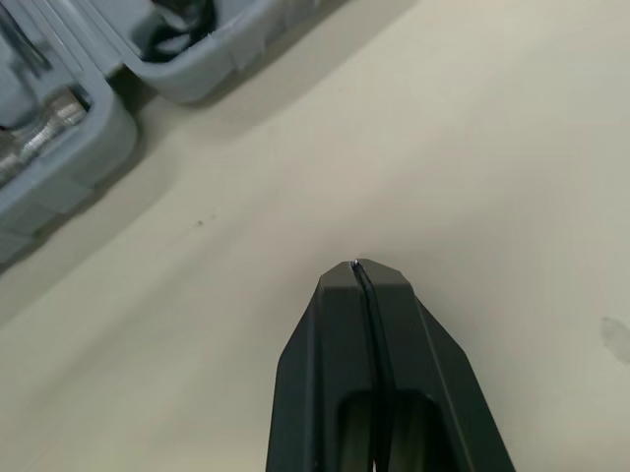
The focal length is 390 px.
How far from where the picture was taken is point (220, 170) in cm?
12.1

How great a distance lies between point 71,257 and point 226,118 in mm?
67

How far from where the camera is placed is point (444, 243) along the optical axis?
0.103 meters

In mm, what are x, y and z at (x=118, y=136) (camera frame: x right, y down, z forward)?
(-61, -31, 119)

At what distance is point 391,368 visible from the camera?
0.059 meters

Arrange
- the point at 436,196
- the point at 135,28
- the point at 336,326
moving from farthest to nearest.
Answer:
1. the point at 135,28
2. the point at 436,196
3. the point at 336,326

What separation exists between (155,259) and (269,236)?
0.119ft

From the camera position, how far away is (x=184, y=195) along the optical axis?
12.1cm

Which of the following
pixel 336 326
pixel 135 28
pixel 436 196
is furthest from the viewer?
pixel 135 28

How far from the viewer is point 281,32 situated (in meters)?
0.127

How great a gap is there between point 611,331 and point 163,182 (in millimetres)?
131

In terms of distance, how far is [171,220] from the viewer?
0.392ft

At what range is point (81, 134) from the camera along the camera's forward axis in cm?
11.5

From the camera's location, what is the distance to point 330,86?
12.3 centimetres

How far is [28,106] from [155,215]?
0.062 meters

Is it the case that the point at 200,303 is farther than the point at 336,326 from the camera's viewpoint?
Yes

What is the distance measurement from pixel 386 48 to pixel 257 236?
0.073 meters

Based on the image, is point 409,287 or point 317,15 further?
point 317,15

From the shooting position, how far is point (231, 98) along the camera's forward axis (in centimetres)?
12.8

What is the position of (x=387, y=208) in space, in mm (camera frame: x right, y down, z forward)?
(20, -8, 108)

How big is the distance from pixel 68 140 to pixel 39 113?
27 mm

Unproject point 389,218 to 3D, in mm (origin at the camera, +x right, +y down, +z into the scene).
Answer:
(21, -5, 107)

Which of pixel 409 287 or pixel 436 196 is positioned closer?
pixel 409 287
